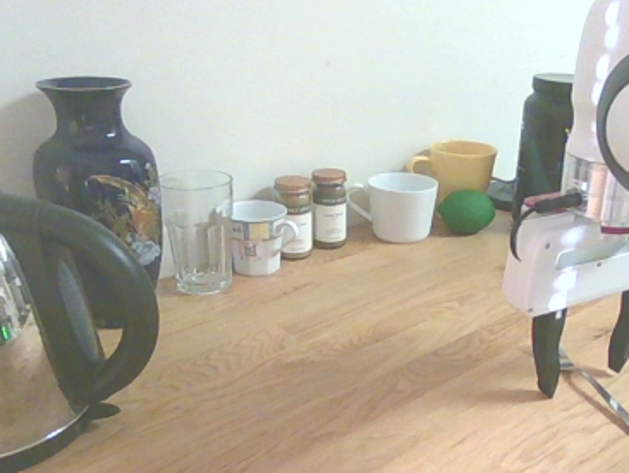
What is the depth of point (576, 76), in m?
0.531
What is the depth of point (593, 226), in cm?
55.3
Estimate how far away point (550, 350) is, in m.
0.598
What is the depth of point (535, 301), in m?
0.553
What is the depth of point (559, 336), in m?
0.596
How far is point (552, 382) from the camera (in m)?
0.617
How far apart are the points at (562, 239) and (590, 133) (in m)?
0.086
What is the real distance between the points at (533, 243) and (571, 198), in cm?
5.3
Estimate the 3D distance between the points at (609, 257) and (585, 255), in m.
0.027
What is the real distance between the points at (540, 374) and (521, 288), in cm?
12.0
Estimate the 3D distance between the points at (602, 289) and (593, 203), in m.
0.087
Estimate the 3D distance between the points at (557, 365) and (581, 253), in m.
0.111
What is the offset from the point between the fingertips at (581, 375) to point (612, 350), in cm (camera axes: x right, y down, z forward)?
3.4, -2.4, 1.4
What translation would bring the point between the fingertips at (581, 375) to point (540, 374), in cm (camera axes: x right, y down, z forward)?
-4.5, -0.5, -2.3
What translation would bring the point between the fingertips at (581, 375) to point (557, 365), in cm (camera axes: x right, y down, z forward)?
-3.3, -1.5, -4.2
